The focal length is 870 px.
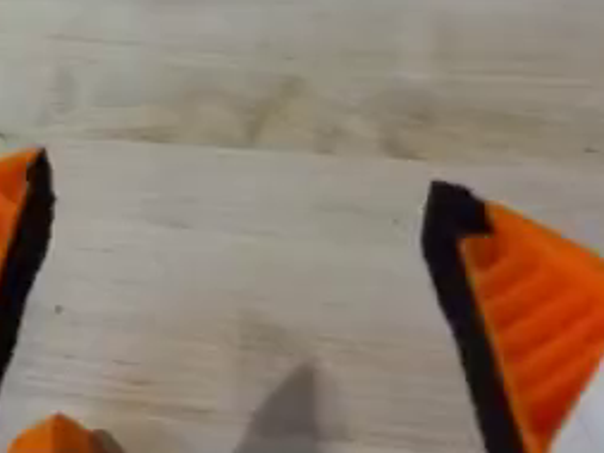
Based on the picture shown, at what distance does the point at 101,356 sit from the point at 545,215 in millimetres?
216

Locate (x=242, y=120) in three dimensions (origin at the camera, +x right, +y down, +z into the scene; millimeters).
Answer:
(-31, -55, 451)

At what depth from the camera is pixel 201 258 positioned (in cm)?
42.4

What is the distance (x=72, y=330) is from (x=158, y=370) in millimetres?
48

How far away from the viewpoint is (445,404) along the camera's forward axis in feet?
1.274

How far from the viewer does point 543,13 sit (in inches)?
18.09

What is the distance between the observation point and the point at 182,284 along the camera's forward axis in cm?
41.9

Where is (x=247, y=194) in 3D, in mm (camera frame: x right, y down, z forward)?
(-28, -16, 434)

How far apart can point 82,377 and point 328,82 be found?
0.630 ft

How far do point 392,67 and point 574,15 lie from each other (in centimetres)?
9.7

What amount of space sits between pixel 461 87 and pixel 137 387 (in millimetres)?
217

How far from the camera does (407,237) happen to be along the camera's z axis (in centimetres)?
41.8

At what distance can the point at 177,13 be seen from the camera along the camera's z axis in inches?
19.00

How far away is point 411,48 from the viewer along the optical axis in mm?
458

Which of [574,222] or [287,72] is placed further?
[287,72]

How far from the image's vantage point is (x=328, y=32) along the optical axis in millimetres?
467

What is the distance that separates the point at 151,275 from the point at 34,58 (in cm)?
15.3

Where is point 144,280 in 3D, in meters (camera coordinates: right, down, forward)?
(-0.076, 0.026, 0.422)

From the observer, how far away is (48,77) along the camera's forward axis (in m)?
0.473

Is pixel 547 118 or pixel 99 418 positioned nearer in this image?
pixel 99 418
